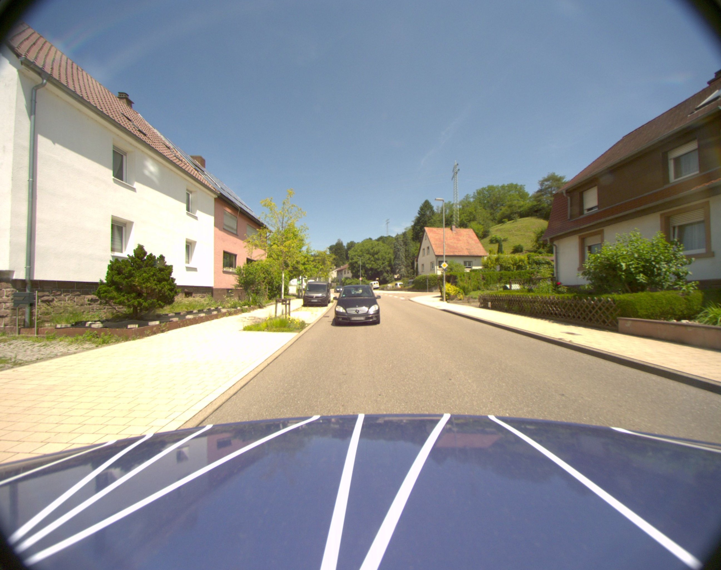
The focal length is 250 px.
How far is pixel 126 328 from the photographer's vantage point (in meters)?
7.70

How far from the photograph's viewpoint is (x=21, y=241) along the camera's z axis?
6582mm

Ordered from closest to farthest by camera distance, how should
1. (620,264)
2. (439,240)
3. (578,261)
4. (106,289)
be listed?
(620,264) → (106,289) → (578,261) → (439,240)

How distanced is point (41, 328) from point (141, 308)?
6.66 feet

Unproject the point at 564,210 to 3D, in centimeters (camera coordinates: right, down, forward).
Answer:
(1131, -432, 1414)

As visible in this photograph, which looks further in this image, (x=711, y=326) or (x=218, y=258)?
(x=218, y=258)

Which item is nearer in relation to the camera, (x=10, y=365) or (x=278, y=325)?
(x=10, y=365)

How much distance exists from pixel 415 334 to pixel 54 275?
10.9 meters

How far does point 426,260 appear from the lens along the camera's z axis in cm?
4480

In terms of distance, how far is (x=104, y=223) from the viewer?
28.7 ft

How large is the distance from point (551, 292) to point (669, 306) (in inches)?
211

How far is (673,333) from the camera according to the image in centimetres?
540

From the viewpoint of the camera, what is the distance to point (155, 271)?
8.70 meters

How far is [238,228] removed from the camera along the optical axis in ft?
61.0

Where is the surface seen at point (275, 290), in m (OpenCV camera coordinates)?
(-6.65, 0.19, 19.45)

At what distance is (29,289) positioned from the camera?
6.76 meters

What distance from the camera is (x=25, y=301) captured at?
628cm

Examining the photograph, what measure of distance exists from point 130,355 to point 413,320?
963 cm

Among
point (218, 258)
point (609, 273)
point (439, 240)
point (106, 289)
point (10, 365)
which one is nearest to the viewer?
point (10, 365)

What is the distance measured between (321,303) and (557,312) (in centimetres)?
1291

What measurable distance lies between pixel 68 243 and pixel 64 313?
227cm

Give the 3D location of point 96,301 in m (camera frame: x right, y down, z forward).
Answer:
(-8.04, 0.40, 7.69)
